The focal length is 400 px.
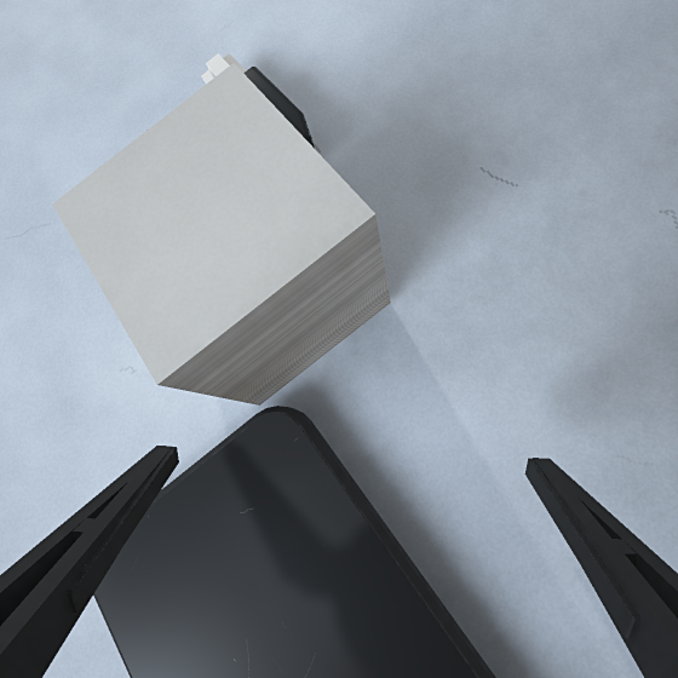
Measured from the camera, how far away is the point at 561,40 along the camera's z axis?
118 mm

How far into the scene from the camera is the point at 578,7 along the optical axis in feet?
0.394

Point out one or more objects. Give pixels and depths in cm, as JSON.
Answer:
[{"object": "cube", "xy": [228, 245], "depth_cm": 6.9}]

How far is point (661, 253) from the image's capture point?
9.9cm

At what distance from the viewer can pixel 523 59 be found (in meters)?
0.119

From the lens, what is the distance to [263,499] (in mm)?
94

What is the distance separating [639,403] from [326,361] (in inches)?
2.98

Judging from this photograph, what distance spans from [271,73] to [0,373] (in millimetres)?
133

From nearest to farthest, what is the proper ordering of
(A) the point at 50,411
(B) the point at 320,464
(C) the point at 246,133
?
(C) the point at 246,133 < (B) the point at 320,464 < (A) the point at 50,411

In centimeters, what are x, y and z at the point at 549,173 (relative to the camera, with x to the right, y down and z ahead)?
(5.8, -4.6, 10.9)

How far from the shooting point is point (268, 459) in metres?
0.096

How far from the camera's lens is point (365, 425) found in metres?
0.102

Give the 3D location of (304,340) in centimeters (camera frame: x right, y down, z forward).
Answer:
(-0.8, 0.0, 9.1)

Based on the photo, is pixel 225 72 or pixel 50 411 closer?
pixel 225 72

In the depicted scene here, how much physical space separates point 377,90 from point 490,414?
105 millimetres

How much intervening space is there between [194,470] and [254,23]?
6.01 inches

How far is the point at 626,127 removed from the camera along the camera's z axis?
10.8cm

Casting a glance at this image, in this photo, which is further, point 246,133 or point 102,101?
point 102,101
